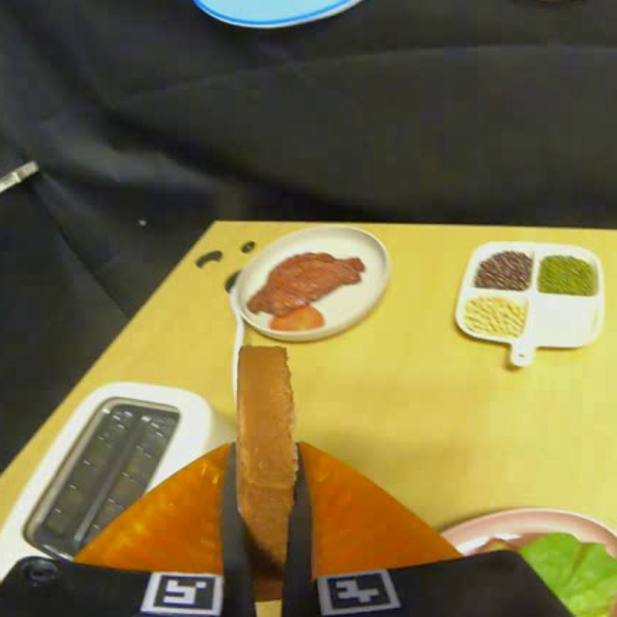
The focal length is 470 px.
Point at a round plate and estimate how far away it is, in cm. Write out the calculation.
Pixel: (346, 242)
Opposite edges: (234, 307), (388, 261)
Size in pixels = √((388 - 234)² + (307 - 261)²) = 161 px
True size ≈ 21.7 cm
Depth = focal length × true size / size in pixels = 470 × 21.7 / 161 = 63.3 cm
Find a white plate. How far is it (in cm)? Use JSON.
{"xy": [564, 324], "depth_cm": 42.6}
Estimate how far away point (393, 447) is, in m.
0.399
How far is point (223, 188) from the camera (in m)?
0.849
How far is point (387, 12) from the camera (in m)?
0.498
